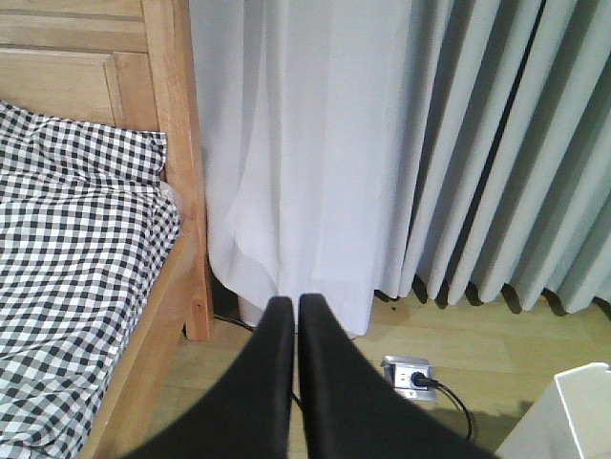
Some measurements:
depth of the point at (324,41)
Report lengths in cm.
Roughly 90.5 centimetres.

depth of the point at (399,145)
Report lengths in cm.
Roughly 109.5 centimetres.

depth of the point at (559,66)
Report lengths in cm.
Roughly 103.8 centimetres.

depth of the point at (220,255)
Report lengths in cm.
Roughly 110.7 centimetres.

depth of the point at (326,114)
Report lengths in cm.
Roughly 97.5 centimetres.

depth of the point at (55,411)
Report lengths in cm.
Roughly 52.2 centimetres.

